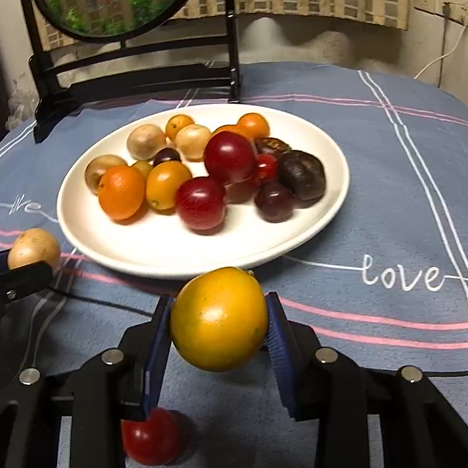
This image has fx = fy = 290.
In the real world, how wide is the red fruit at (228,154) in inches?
1.5
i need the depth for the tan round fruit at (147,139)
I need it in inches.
11.5
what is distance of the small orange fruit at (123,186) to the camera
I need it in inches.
8.5
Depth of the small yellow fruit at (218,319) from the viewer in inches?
3.8
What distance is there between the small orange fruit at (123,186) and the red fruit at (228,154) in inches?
3.3
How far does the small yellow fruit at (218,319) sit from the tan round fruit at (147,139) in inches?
9.6
